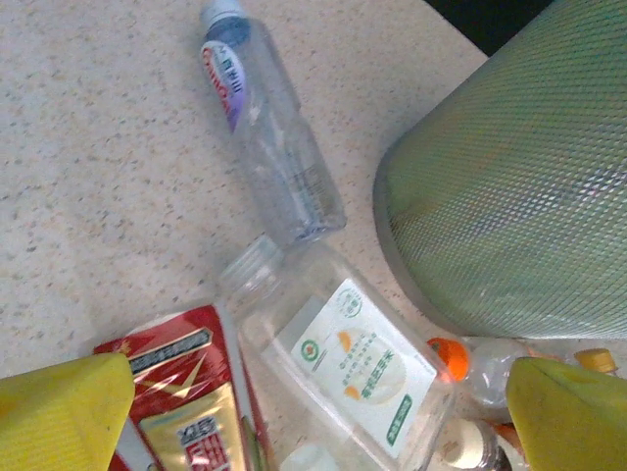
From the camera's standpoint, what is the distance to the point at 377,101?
37.5 cm

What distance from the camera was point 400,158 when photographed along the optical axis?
0.32 metres

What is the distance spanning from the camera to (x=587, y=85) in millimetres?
182

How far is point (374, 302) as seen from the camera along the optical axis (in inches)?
9.33

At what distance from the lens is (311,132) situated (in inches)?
10.39

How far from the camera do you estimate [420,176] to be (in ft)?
0.95

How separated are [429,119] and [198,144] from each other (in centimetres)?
17.9

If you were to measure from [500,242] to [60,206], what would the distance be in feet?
0.85

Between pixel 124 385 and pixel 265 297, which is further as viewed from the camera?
pixel 265 297

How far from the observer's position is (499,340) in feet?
0.93

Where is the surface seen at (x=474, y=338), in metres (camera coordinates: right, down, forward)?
(0.124, 0.079, 0.293)

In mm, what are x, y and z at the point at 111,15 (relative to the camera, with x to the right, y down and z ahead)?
(-142, -154, 265)

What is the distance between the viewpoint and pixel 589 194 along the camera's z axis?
7.24 inches

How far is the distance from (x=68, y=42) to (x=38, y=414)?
263 millimetres

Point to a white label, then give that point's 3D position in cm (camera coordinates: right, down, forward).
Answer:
[358,368], at (2.6, 7.7, 21.9)

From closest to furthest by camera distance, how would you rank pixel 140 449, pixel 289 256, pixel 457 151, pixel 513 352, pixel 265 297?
pixel 140 449
pixel 265 297
pixel 289 256
pixel 457 151
pixel 513 352

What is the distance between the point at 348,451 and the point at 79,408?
18.2 centimetres

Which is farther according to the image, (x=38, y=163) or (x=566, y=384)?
(x=38, y=163)
